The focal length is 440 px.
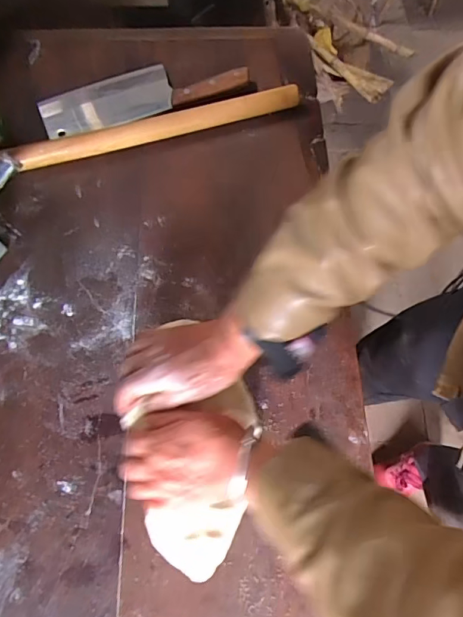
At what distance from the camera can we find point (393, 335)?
72.4 centimetres

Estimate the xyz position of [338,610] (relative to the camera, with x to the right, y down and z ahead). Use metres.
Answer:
(0.061, 0.172, 0.260)

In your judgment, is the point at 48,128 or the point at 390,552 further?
the point at 48,128

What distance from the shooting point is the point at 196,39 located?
685 millimetres

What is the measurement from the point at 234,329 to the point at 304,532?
16.2 centimetres

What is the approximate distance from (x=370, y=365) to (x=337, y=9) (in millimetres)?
1449

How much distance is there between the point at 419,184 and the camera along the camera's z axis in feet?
0.929

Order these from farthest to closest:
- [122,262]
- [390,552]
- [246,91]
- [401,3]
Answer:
[401,3] → [246,91] → [122,262] → [390,552]

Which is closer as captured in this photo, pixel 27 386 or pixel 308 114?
pixel 27 386

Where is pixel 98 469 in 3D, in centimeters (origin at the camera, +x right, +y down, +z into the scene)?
(-13.6, 16.4, 46.3)

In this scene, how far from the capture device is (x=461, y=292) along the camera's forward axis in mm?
621

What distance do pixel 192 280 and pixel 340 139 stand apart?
50.28 inches

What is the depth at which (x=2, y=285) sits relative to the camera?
0.533 meters

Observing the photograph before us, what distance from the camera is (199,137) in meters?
0.613

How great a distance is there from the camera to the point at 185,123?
23.75 inches

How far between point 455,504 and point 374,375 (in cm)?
24.4

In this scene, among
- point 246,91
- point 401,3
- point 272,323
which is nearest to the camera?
point 272,323

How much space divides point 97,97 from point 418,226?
0.529 m

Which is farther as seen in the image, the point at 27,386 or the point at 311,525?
the point at 27,386

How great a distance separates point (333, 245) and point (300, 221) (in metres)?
0.039

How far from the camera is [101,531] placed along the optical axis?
444 millimetres

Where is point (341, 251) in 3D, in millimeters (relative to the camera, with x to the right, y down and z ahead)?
(81, -43, 318)

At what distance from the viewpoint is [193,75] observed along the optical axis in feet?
2.301
